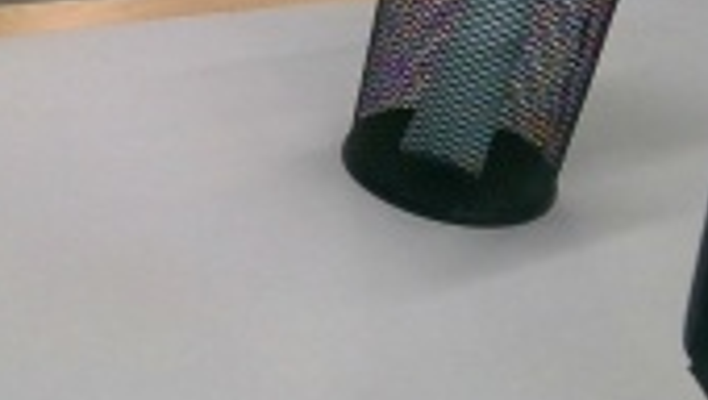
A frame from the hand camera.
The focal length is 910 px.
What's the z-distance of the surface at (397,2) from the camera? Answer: 13 inches.
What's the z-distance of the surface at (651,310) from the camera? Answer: 12 inches.
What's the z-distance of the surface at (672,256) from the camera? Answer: 14 inches.
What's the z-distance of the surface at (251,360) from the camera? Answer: 10 inches.
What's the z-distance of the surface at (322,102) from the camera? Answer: 16 inches.
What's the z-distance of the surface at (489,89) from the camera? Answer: 12 inches.
